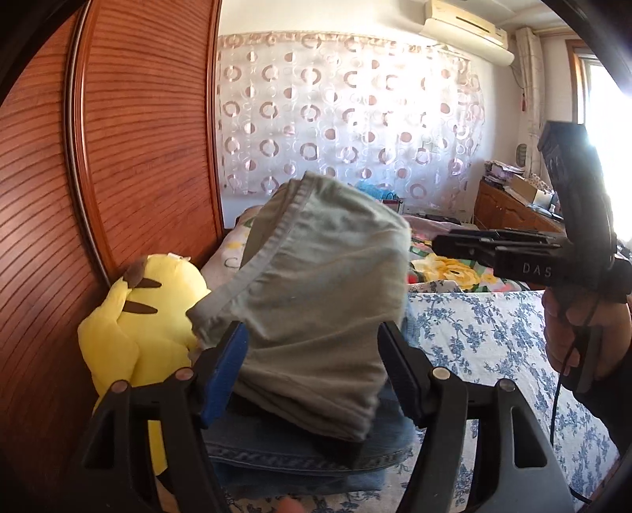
[INFO] farther object (point (309, 209) | point (251, 358)): point (309, 209)
[INFO] point (309, 209) ↔ point (199, 397) distance: 180 mm
[INFO] point (398, 171)/point (307, 282) closer to camera: point (307, 282)
[INFO] point (327, 405) range from camera: 108 mm
[INFO] point (418, 369) observed depth: 77 mm
